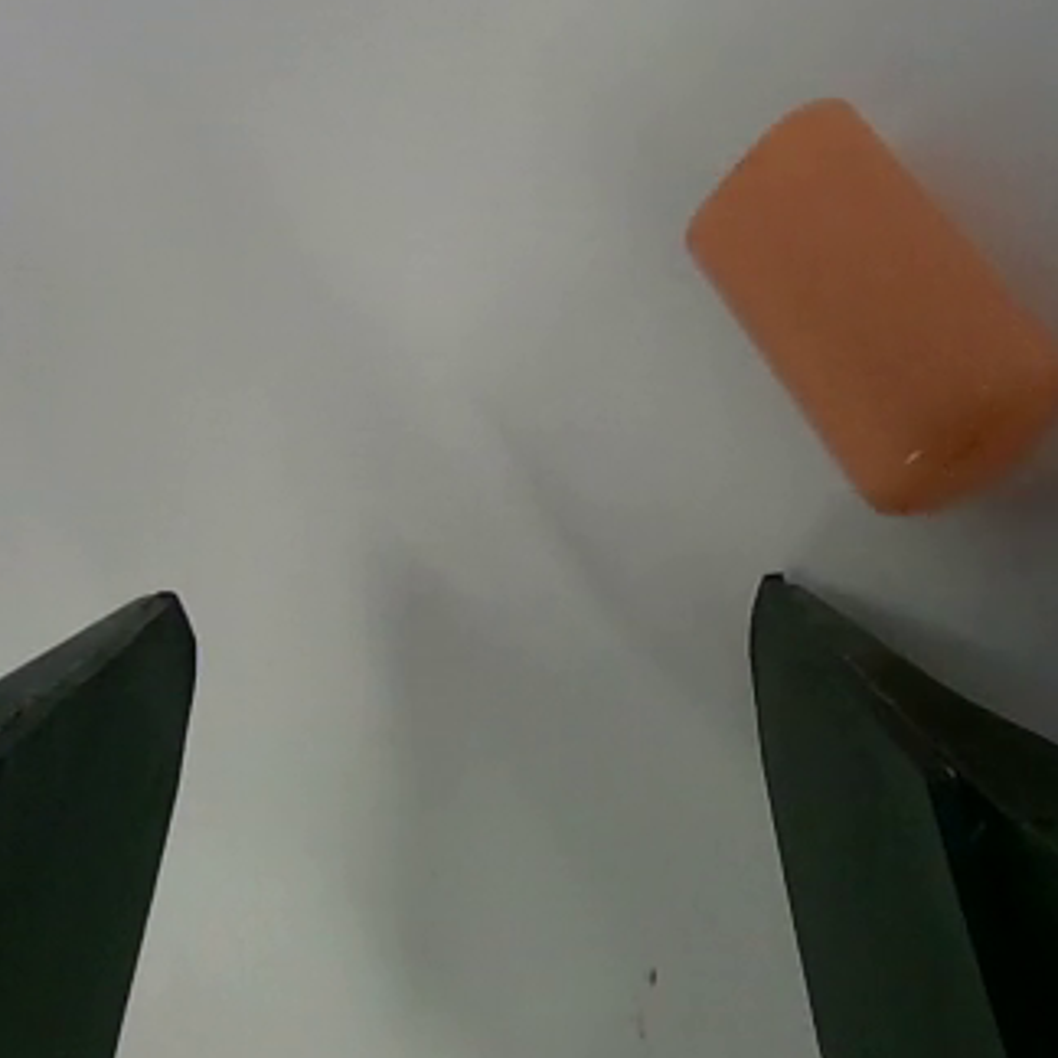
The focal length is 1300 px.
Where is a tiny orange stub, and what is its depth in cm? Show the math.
Pixel: (883, 321)
Edge pixels: (739, 165), (1006, 470)
Apparent size = sqrt((1006 - 739)^2 + (470 - 165)^2) = 405 px
Real size ≈ 4.0 cm
Distance = focal length * real size / apparent size = 1300 * 4.0 / 405 = 12.8 cm
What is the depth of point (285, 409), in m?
0.216
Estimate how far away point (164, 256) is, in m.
0.243
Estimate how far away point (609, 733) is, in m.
0.167
